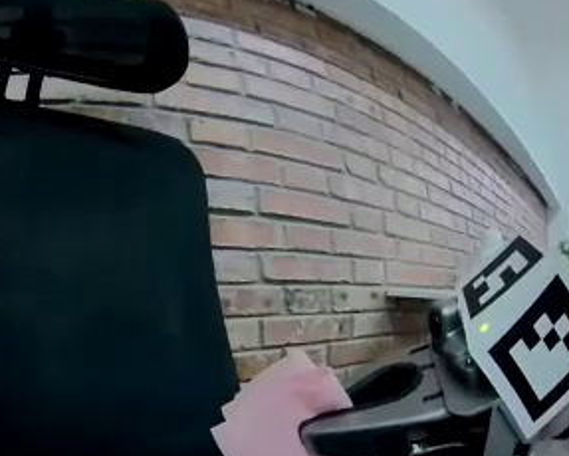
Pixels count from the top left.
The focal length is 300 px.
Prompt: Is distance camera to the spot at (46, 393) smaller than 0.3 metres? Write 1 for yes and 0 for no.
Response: 1

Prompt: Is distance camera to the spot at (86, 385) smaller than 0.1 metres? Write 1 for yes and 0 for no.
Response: 0

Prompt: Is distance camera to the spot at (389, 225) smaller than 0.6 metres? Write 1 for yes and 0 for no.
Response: 0

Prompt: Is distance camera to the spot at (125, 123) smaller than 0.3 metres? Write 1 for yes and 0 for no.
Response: 0

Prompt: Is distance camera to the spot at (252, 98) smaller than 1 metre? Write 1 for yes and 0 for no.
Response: 1

